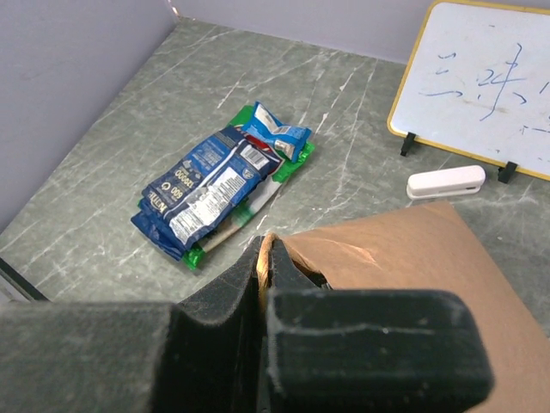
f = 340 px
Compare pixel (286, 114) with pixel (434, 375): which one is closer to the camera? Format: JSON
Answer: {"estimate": "pixel (434, 375)"}
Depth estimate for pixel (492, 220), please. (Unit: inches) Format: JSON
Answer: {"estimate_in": 19.1}
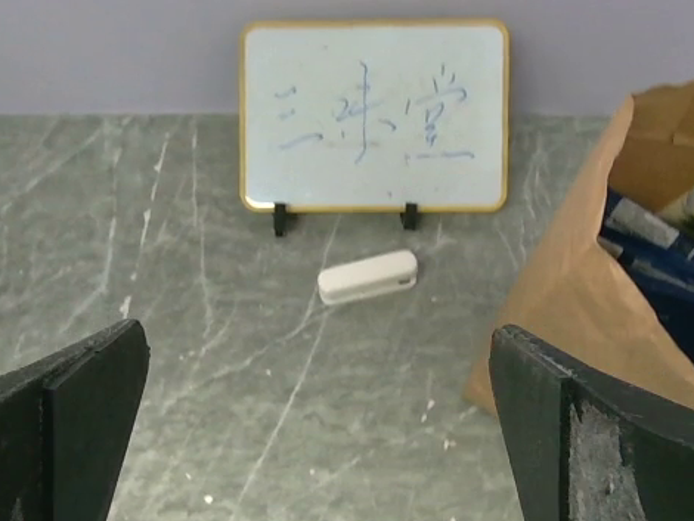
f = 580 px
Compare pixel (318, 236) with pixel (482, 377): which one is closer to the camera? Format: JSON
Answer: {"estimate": "pixel (482, 377)"}
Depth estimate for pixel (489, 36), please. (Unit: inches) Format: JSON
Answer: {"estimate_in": 25.3}
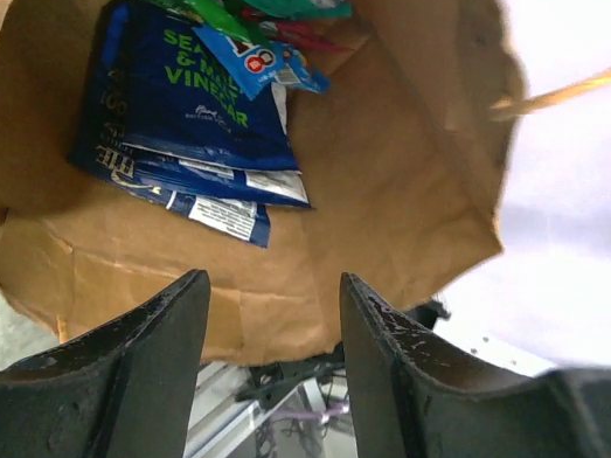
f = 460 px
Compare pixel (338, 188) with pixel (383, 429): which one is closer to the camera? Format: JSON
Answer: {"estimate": "pixel (383, 429)"}
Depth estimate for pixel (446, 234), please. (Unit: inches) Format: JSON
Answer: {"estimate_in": 11.0}
